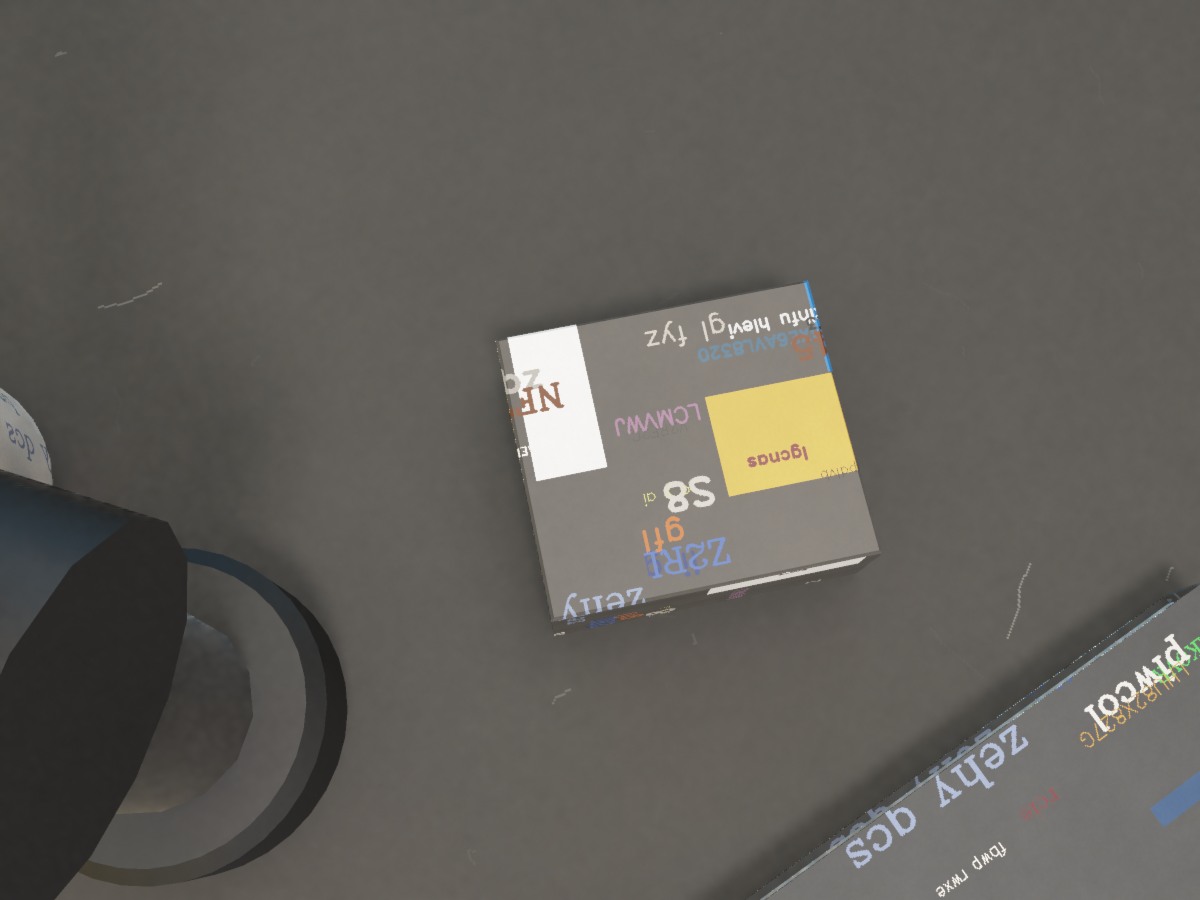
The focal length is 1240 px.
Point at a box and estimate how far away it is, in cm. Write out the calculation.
Location: (685, 457)
Edges: (525, 488), (846, 423)
Size in pixels = sqrt((846 - 525)^2 + (488 - 423)^2) = 328 px
Actual size ≈ 8.3 cm
Depth = focal length * actual size / size in pixels = 1240 * 8.3 / 328 = 31.4 cm
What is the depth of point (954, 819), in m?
0.297
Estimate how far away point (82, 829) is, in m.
0.180
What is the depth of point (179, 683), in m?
0.235
